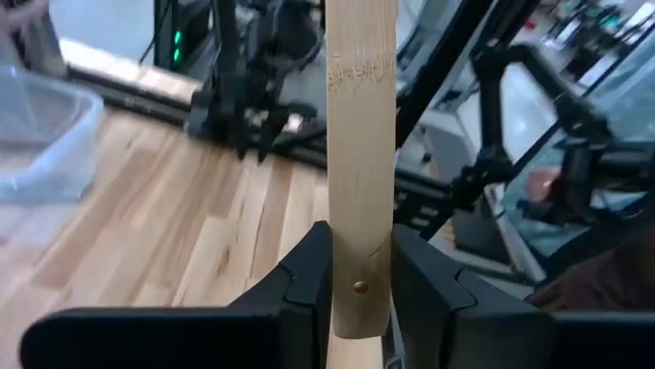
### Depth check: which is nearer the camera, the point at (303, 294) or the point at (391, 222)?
point at (303, 294)

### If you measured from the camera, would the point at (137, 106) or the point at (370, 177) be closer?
point at (370, 177)

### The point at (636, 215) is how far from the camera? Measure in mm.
631

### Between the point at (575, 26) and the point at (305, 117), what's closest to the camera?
point at (305, 117)

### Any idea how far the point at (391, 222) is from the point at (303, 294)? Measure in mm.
42

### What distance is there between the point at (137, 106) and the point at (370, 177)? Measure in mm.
746

